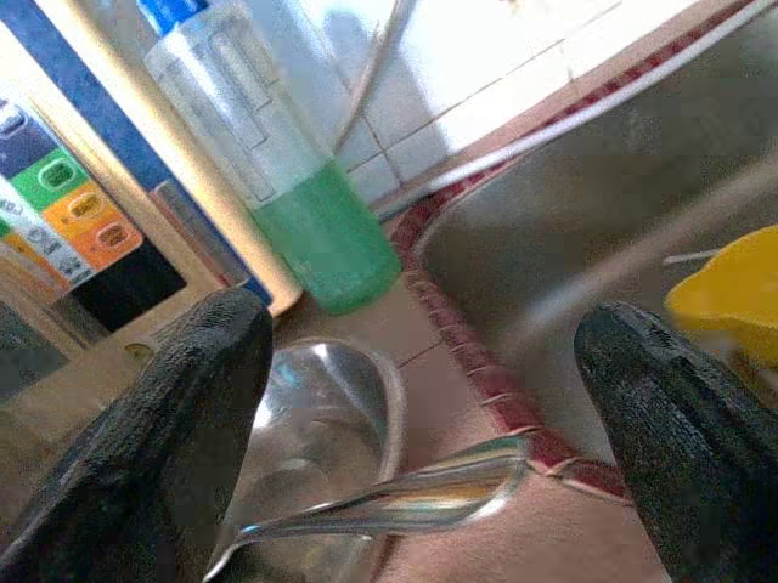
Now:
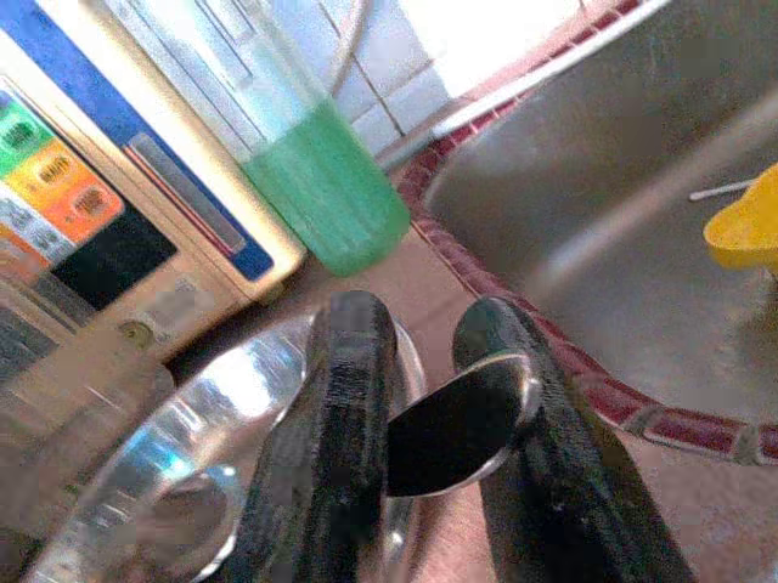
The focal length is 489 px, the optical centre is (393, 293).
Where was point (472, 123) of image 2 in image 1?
[464, 181]
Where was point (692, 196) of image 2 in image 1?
[667, 259]
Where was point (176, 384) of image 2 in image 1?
hidden
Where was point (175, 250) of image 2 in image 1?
[184, 284]
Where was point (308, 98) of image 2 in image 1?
[315, 159]
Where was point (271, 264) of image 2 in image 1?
[270, 300]
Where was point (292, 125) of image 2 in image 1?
[298, 181]
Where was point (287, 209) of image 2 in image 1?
[288, 253]
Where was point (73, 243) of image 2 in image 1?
[94, 271]
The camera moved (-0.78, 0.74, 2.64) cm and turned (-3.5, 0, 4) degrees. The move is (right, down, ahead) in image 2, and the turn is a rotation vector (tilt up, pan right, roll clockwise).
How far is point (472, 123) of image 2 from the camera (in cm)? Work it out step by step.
In image 1: (464, 181)
Lens distortion: small
With the camera's turn undone = (464, 181) rotated by (3.5, 0, -4) degrees = (456, 144)
Shift in y = 144 − 123 = 21 px
Pixels from centre = 144 − 293 = -149 px
Depth = (focal length × move down − pixels from centre × move ahead) / shift = (489 × 0.74 − (-149) × 2.64) / 21 = (361.86 − (-393.36)) / 21 = 755.22 / 21 = 36.0 cm
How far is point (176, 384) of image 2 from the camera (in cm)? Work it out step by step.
In image 1: hidden, so can't triangulate
Depth by eye ≈ 27.0 cm
